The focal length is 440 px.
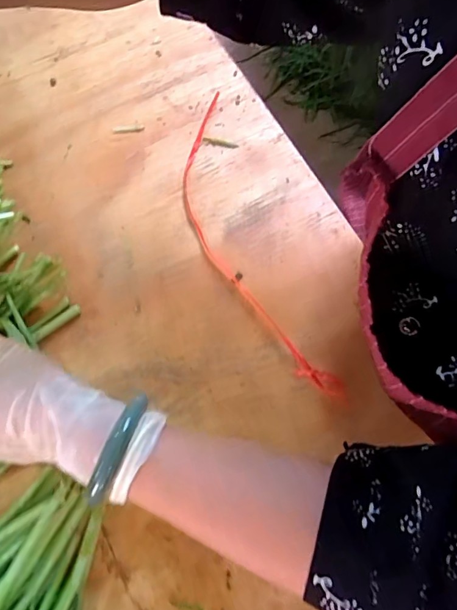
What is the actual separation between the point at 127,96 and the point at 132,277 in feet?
0.632

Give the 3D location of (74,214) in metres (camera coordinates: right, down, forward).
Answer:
(-0.140, -0.082, 0.392)

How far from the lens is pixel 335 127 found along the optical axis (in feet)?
3.501

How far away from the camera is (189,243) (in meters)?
0.389

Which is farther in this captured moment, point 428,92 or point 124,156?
point 124,156

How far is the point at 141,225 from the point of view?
0.391 meters

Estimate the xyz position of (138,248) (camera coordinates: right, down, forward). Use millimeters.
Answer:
(-80, -50, 383)

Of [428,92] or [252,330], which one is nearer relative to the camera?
[428,92]

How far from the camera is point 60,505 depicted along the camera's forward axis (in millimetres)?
296

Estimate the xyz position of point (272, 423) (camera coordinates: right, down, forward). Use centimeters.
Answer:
(3.5, 9.4, 34.9)

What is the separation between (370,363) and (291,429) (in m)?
0.088

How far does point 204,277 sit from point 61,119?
0.214 metres

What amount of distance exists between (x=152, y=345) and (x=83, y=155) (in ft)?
0.648

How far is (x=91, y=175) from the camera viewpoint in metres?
0.406

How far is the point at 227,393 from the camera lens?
1.165ft

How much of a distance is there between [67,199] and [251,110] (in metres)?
0.200

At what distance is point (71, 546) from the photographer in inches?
11.69

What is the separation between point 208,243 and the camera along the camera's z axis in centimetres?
39.1

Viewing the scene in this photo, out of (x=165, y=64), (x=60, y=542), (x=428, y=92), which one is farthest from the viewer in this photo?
(x=165, y=64)

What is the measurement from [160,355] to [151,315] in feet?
0.117

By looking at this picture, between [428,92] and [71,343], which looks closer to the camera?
[428,92]

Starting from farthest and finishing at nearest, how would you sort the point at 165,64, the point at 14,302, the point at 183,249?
the point at 165,64
the point at 183,249
the point at 14,302

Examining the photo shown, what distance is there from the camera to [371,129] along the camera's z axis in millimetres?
1073
